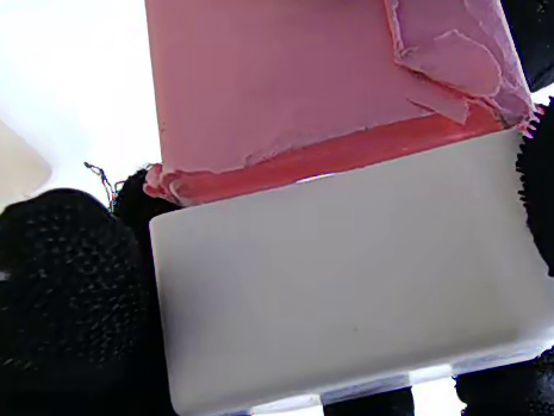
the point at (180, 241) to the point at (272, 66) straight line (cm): 3
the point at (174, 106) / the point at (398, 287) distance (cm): 5
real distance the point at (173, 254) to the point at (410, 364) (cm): 4
